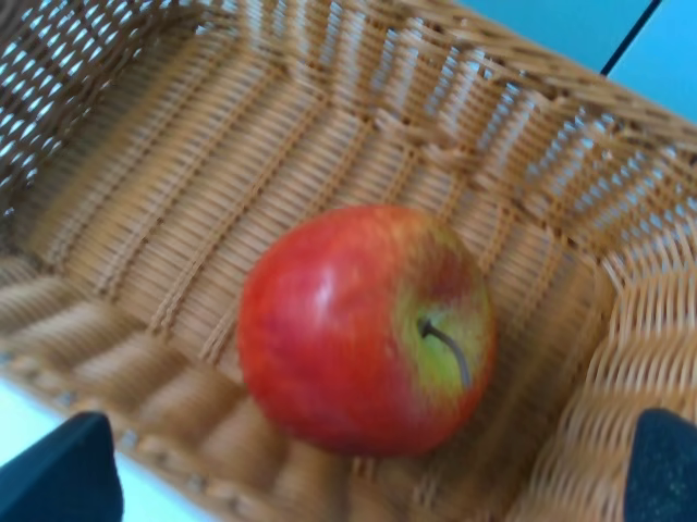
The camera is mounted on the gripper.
The distance between the lens and the surface at <1, 74> is 26.8 cm.
Relative to the surface at <672, 352>, the surface at <595, 289> is further back by 5.1 cm.
From where the picture was taken, the surface at <500, 271> is about 29.9 cm away.
The segment joining the surface at <595, 289> and the surface at <500, 271> has a length of 4.3 cm.
Looking through the camera, the surface at <612, 288> is about 30.0 cm away.
Going straight from the surface at <612, 288> to the surface at <234, 281> covers 16.9 cm.
The depth at the surface at <32, 233> is 29.3 cm.
Seen from the camera, the surface at <234, 281> lies at a depth of 29.2 cm.
